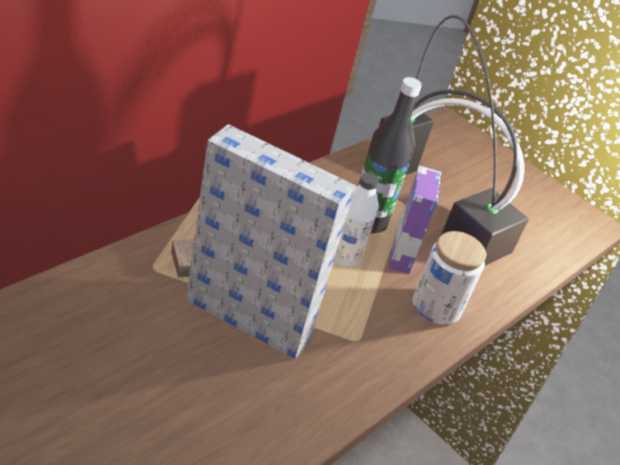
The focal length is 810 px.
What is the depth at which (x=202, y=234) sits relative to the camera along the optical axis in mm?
1172

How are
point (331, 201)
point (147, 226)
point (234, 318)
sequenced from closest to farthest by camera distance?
point (331, 201)
point (234, 318)
point (147, 226)

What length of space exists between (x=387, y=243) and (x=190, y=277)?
1.318 feet

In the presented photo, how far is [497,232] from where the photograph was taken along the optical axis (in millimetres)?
1412

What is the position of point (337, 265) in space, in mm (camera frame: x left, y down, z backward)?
(-48, 58, -1398)

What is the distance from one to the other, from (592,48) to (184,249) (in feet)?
2.939

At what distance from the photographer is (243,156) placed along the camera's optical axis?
1058mm

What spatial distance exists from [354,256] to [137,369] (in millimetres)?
425

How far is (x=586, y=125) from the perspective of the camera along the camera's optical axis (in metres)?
1.643

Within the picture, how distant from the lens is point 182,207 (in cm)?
194.4

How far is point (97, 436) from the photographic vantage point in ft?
3.487

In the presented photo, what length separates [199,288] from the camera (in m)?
1.239

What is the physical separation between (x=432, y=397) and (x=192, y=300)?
1218 millimetres

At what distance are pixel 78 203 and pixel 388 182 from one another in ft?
2.228

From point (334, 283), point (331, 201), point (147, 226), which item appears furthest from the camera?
point (147, 226)

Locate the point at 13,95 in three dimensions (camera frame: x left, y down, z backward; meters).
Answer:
(0.513, -0.237, -1.415)

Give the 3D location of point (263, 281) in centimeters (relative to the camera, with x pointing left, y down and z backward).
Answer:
(6.8, 7.1, -116.5)

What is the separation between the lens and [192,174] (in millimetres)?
1894

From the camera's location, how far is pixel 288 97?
1.975m

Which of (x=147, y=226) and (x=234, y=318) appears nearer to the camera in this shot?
(x=234, y=318)

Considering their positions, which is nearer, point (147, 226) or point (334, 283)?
point (334, 283)

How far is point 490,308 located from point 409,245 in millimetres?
183
